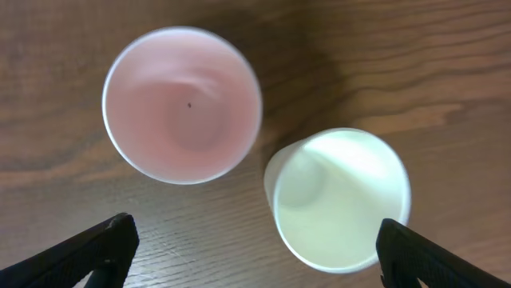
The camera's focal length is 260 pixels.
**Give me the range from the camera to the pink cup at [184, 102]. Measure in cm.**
20.8 cm

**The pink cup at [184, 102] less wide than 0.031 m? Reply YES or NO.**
NO

